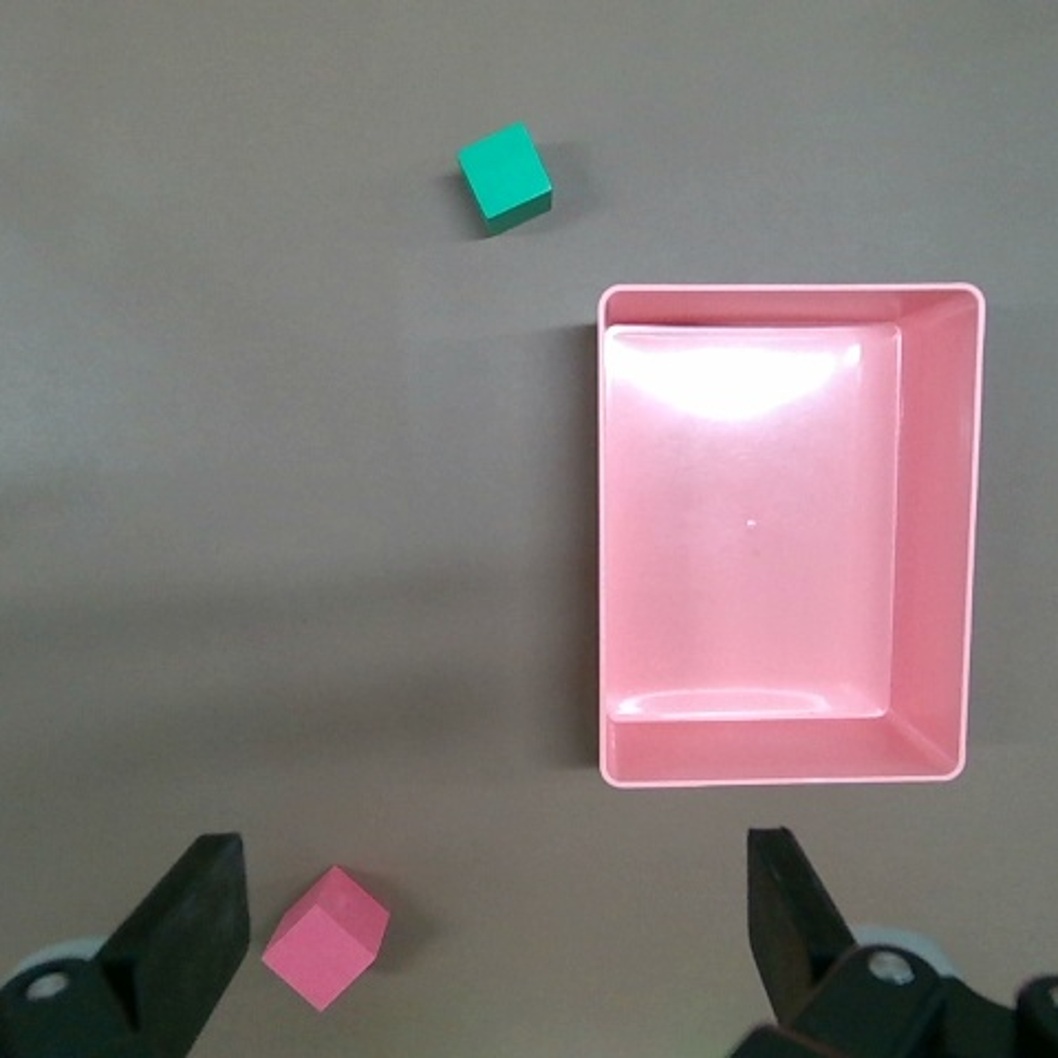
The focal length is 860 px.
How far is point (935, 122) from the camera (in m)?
0.609
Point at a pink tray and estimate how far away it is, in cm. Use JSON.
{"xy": [792, 428], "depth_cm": 63.3}
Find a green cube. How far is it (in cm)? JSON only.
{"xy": [501, 166], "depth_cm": 56.4}
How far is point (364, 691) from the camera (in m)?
0.655
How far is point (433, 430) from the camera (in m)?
0.633
